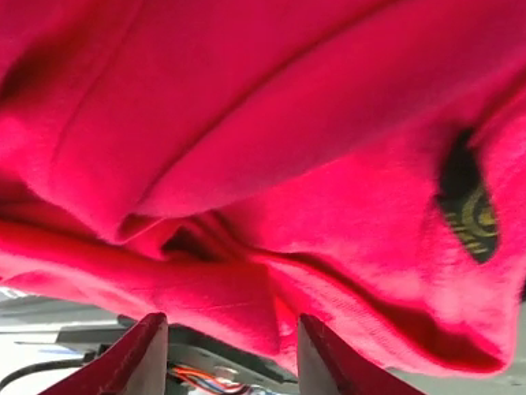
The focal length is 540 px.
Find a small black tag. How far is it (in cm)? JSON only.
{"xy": [465, 201], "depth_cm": 9.0}
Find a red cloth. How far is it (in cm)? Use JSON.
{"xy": [197, 120], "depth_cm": 9.2}
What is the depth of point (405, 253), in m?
0.131
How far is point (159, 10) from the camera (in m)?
0.079
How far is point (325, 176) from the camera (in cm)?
11.2
